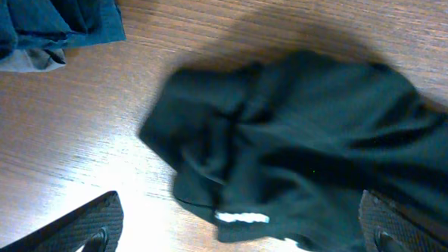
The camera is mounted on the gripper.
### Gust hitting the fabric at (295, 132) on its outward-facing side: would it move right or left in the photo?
left

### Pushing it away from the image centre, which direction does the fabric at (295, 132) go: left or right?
right

